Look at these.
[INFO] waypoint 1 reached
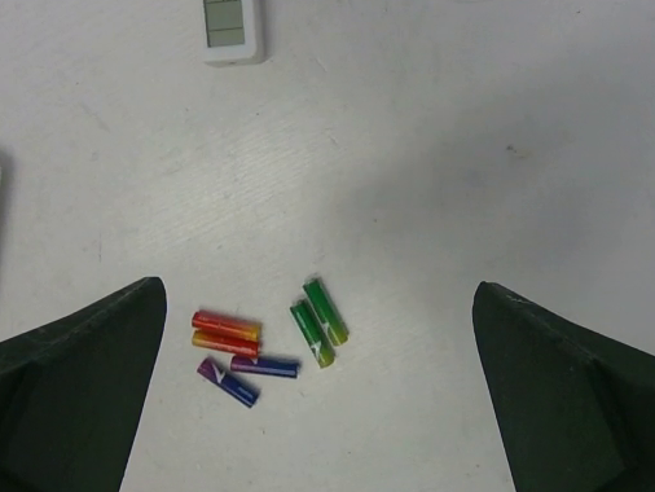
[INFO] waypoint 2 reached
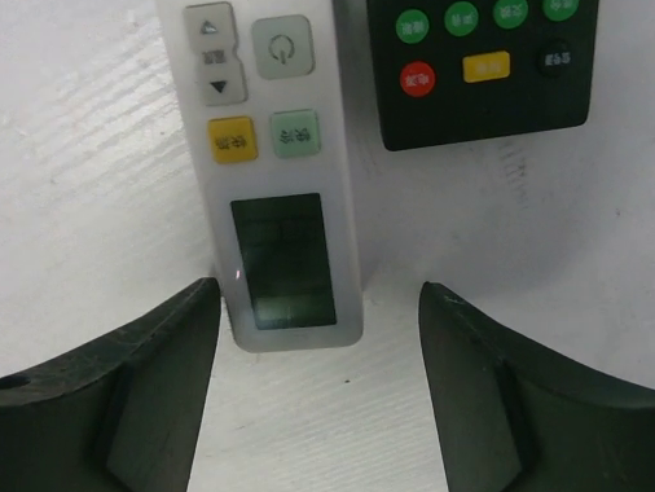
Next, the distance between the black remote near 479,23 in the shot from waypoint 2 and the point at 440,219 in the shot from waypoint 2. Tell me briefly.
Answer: Around 0.053 m, point to point.
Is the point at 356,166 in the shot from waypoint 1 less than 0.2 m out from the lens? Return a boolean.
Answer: false
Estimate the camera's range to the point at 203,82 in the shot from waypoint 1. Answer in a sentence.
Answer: It's roughly 0.300 m from the lens.
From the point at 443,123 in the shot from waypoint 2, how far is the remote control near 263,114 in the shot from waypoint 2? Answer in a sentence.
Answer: They're about 0.040 m apart.
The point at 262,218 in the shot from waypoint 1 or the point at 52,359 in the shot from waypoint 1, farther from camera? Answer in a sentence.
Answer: My answer is the point at 262,218 in the shot from waypoint 1.
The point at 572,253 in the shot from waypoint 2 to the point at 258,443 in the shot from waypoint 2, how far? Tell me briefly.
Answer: Around 0.121 m.
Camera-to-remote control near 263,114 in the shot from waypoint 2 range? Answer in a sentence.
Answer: The camera is 0.109 m from the remote control near 263,114 in the shot from waypoint 2.
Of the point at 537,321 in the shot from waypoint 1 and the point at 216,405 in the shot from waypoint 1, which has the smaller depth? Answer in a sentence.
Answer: The point at 537,321 in the shot from waypoint 1 sits closer.
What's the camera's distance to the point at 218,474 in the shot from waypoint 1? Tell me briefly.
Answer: About 0.351 m.
